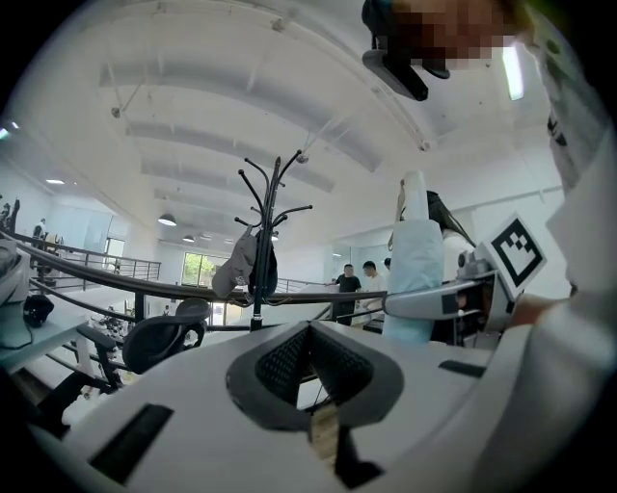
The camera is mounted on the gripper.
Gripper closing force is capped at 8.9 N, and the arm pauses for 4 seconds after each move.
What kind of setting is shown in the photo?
A large indoor space with white walls
the black coat stand @ (266, 231) or the spot @ (414, 266) nearer to camera
The spot @ (414, 266)
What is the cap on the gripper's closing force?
The gripper's closing force is capped at 8.9 N.
How far from the camera would you say point (306, 176) is (feet)?
12 ft
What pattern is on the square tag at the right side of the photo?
A black-and-white blocky marker pattern
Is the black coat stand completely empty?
No, something grey is hanging on it.
In this picture, how far from the camera is point (249, 125) (feet)?
7 ft
